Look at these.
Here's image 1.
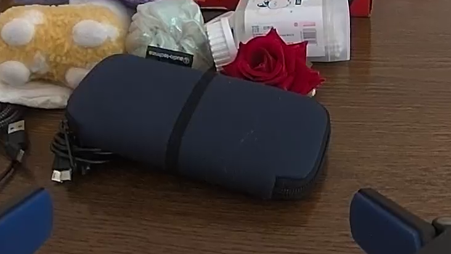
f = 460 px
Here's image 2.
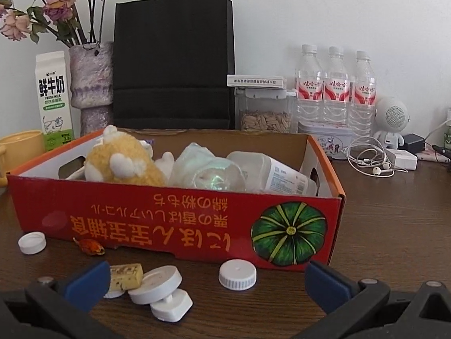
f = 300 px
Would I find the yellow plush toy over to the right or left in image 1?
Left.

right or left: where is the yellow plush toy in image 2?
Left.

